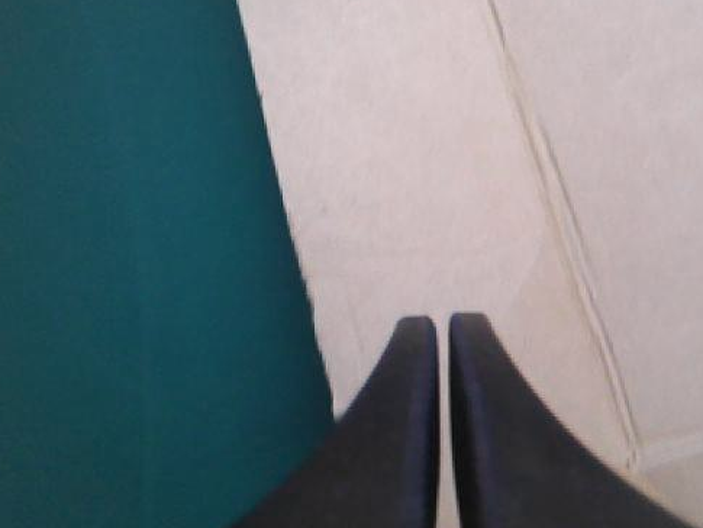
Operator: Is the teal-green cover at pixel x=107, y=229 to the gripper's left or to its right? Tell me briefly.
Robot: Left, judging by the image.
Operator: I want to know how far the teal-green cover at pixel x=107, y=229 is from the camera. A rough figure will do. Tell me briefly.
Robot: Looks like 318 millimetres.
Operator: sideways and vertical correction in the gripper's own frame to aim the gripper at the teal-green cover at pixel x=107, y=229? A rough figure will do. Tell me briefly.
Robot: Go 144 millimetres left and 62 millimetres down.
